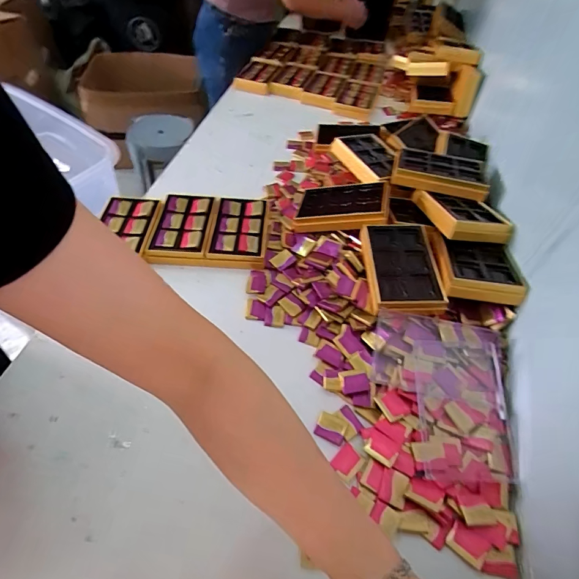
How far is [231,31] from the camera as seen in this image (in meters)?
1.269

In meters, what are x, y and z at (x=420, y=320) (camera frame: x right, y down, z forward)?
(0.196, 0.046, 0.550)

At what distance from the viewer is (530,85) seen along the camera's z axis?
96.0 centimetres

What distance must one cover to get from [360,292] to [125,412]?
0.388 metres

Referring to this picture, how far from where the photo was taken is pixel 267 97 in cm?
115.9

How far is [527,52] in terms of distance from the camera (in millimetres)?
902

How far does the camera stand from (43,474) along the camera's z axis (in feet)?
1.471

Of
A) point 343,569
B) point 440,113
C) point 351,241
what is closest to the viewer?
point 343,569

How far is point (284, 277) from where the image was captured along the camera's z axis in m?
0.651

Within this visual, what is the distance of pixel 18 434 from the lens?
1.571ft

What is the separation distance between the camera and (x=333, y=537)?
27.0 cm

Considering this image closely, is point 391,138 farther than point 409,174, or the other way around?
point 391,138

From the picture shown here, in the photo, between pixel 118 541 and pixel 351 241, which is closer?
pixel 118 541

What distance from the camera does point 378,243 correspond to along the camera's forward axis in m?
0.626

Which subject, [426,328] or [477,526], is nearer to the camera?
[477,526]

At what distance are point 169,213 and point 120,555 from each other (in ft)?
1.757

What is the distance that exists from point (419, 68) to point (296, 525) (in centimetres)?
119.2

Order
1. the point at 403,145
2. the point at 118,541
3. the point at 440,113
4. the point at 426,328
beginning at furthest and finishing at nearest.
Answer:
the point at 440,113, the point at 403,145, the point at 426,328, the point at 118,541

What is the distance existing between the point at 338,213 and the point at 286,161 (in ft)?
1.129

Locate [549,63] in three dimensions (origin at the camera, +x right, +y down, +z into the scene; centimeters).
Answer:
(64.0, -55.6, 90.1)

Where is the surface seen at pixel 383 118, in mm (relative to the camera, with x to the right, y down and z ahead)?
(272, -496, 1063)

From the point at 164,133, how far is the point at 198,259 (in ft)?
4.151

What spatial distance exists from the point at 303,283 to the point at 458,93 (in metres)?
0.885
